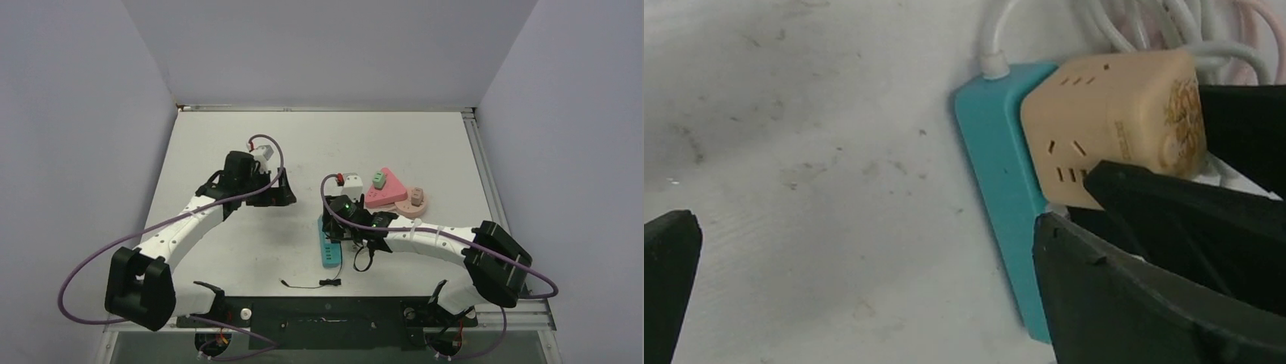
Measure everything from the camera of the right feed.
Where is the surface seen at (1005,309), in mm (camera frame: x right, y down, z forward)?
(22, 75, 343)

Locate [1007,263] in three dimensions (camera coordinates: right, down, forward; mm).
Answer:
(22, 45, 326)

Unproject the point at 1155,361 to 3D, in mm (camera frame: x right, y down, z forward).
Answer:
(27, 26, 88)

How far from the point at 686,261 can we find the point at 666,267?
0.014m

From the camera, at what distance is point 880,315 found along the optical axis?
0.967ft

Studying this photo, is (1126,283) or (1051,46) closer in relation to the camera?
(1126,283)

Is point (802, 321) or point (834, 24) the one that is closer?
point (834, 24)

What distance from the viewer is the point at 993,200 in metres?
0.301

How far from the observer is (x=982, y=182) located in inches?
11.79

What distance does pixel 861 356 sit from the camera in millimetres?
293

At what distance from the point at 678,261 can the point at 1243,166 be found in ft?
0.804

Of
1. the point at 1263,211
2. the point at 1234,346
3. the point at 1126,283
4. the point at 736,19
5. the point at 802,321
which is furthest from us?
the point at 802,321

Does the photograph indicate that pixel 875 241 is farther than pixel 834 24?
Yes

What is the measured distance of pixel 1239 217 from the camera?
20.1 cm

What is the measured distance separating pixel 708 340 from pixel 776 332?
32mm

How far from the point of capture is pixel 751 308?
0.253 m

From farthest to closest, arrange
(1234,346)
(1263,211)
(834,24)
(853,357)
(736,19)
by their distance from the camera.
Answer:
(853,357), (834,24), (736,19), (1263,211), (1234,346)

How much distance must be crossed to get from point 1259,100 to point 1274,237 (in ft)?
0.284

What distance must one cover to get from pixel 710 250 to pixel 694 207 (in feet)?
0.069

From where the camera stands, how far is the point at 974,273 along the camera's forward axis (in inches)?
12.77

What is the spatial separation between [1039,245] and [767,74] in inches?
5.86

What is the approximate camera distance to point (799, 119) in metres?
0.248

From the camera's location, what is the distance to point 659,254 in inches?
4.60
